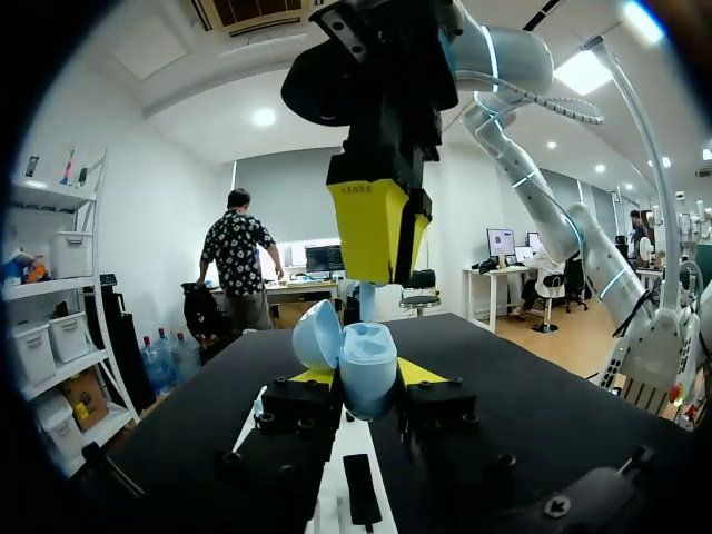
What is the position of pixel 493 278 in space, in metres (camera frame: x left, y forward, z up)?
(-1.387, 2.319, -0.077)

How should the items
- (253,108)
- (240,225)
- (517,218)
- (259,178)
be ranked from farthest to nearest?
(517,218), (259,178), (253,108), (240,225)

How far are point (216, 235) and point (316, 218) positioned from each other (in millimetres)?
1607

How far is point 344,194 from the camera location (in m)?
0.079

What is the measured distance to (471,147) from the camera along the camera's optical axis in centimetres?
280.2

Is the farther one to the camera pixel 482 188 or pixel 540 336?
pixel 482 188

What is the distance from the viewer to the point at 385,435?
221 mm

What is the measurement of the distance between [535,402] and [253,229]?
1.658m

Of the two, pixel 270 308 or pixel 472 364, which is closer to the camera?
pixel 472 364

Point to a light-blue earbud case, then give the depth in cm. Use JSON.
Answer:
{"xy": [368, 368], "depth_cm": 8.9}

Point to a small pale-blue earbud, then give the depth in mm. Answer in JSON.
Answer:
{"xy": [366, 300], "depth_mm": 107}

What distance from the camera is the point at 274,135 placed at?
226.3 cm

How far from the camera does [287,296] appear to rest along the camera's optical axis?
8.316ft

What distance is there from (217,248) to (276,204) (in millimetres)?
1595

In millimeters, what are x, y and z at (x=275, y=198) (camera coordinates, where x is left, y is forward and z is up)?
(1200, 2795, 955)

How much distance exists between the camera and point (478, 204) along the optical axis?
2839 millimetres

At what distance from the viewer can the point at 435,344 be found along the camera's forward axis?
1.617 feet

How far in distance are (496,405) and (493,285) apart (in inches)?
95.59

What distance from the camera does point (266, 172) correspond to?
2765 mm
